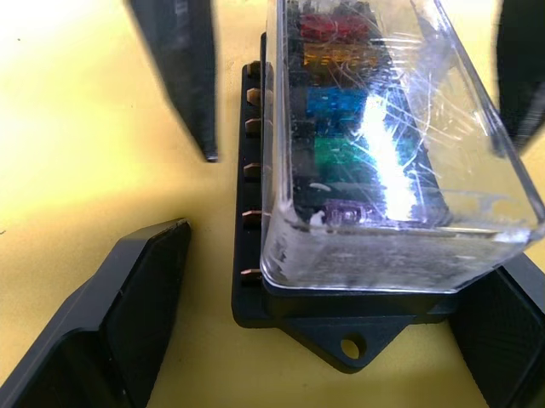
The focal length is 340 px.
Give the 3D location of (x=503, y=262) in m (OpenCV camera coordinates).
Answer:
(0.046, 0.012, 0.066)

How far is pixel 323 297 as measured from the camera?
7.1 cm

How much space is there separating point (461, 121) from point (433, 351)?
0.195ft

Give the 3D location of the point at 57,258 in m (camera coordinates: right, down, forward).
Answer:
(-0.063, 0.017, 0.098)

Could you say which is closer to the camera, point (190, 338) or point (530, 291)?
point (530, 291)

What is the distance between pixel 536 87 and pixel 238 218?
0.241ft

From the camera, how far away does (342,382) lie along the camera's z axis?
0.084 m

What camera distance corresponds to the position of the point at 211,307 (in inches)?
3.59

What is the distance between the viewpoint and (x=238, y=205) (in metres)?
0.097

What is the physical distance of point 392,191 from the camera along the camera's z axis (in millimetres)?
60

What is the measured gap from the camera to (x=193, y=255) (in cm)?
9.9

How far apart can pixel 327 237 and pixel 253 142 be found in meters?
0.055

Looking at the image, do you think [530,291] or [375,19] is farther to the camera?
[375,19]

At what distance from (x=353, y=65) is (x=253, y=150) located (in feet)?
0.126

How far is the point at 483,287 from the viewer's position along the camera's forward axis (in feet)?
0.229

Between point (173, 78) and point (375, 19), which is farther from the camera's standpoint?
point (375, 19)

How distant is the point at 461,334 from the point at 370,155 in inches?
2.03

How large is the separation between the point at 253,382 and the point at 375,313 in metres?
0.035

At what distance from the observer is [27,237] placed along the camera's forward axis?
102mm

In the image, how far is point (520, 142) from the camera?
0.236 ft

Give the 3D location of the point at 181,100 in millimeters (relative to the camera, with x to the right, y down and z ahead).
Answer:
(-19, -21, 71)
